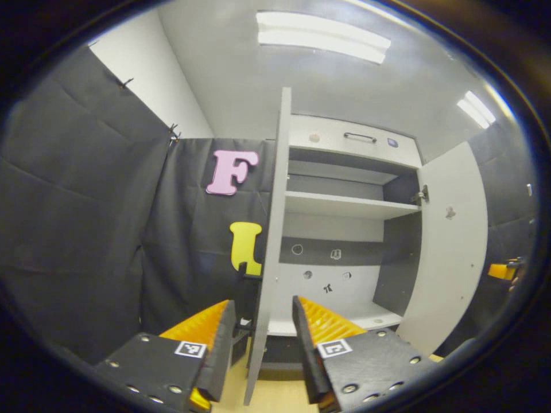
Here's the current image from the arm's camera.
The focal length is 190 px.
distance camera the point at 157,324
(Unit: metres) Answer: Estimated at 0.492 metres.
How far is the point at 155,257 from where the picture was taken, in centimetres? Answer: The depth is 56.1 centimetres.
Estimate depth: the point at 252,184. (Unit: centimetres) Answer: About 61.3 centimetres.
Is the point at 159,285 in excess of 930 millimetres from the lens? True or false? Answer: false
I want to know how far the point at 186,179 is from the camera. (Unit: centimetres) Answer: Its depth is about 62.0 centimetres.
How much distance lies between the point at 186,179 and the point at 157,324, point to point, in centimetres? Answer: Straight line: 71.1 centimetres.
